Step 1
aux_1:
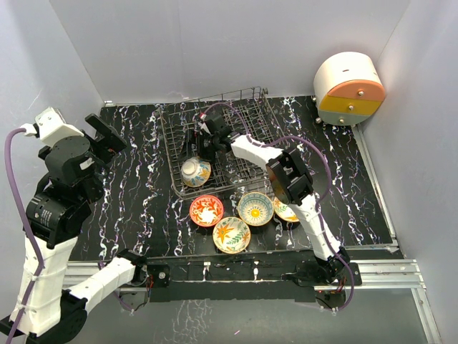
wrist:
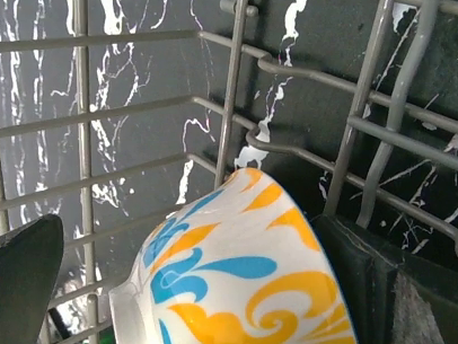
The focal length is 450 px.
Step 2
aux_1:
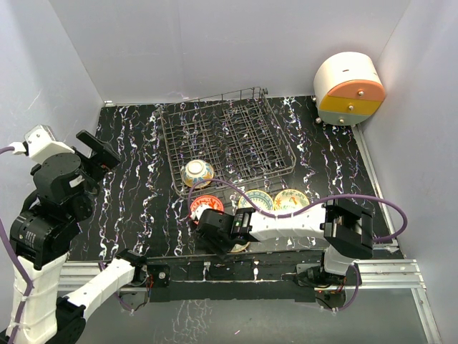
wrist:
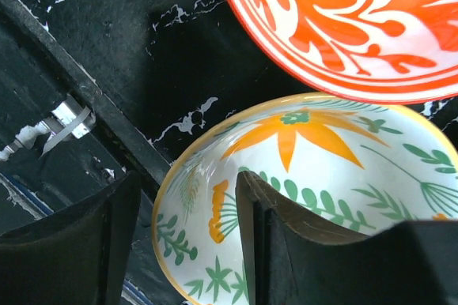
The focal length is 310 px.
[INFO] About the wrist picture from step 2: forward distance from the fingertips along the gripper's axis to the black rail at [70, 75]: 4 centimeters
